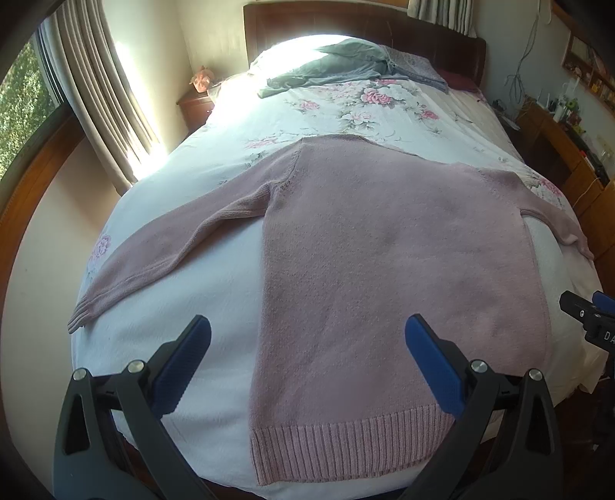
Does point (x=358, y=249) lie farther from the camera than point (x=362, y=88)? (Y/N)
N
Say the depth of point (x=116, y=310).
11 in.
what is distance of point (x=336, y=232) to the camera
Depth: 13 in.
Camera distance of point (x=175, y=301)?
That's 11 in.
Kindly provide the distance between point (x=202, y=102) and point (x=175, y=301).
64 in
Tell which is farther away: point (x=202, y=102) or point (x=406, y=112).
Point (x=202, y=102) is farther.
